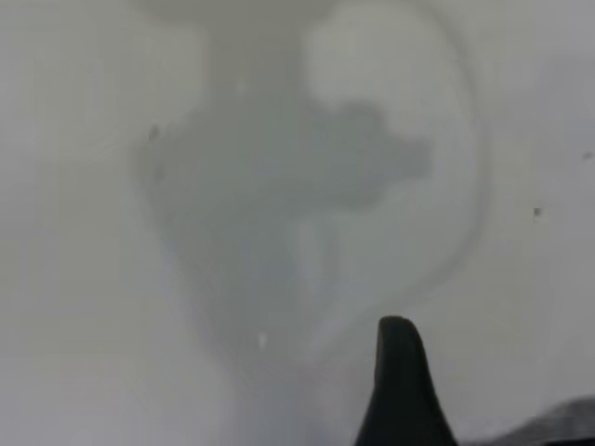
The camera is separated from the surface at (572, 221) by 32 centimetres.
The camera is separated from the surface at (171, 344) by 34 centimetres.
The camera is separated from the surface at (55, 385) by 34 centimetres.
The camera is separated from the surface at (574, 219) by 32 centimetres.
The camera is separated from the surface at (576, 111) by 30 centimetres.
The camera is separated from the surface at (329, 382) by 35 centimetres.
